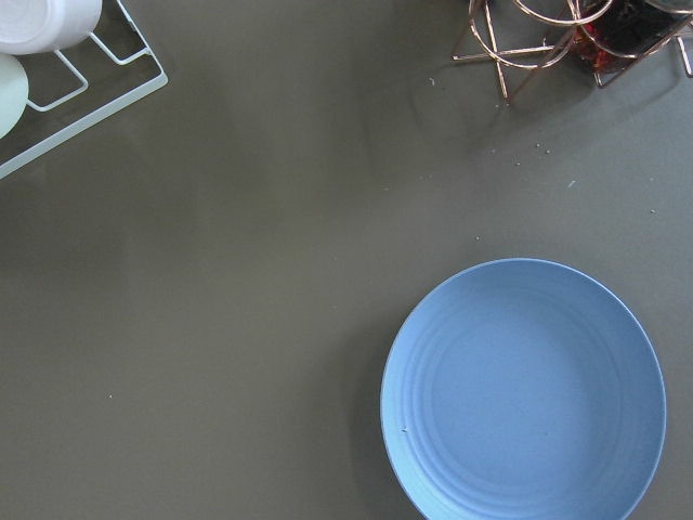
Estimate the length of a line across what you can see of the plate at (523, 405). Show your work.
Real size ~ 22.4 cm
Opposite edges: (382, 389), (664, 389)
Size in pixels = 664 - 382 = 282 px
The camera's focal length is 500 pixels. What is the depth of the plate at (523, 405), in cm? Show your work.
Depth = focal length * real size / size in pixels = 500 * 22.4 / 282 = 39.7 cm
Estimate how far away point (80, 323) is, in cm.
39.0
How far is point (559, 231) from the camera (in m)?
0.43
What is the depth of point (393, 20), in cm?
44.3
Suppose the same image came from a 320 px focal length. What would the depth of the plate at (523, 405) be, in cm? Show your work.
Depth = focal length * real size / size in pixels = 320 * 22.4 / 282 = 25.4 cm
